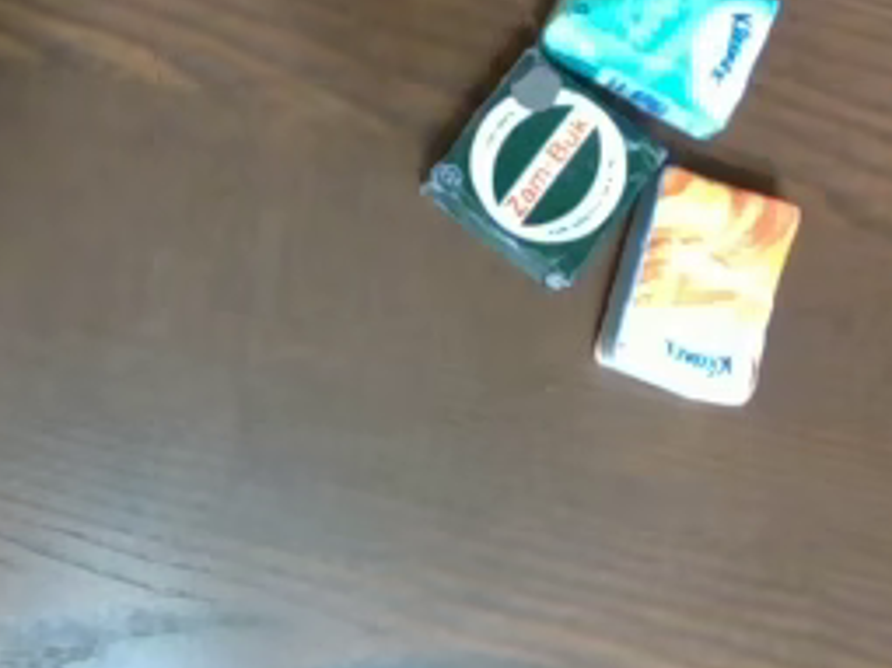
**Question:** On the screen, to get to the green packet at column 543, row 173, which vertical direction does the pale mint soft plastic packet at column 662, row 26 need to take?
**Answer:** down

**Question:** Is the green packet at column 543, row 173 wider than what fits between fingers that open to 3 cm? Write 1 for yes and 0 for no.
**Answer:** 1

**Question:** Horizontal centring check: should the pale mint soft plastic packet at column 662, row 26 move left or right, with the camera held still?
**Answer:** left

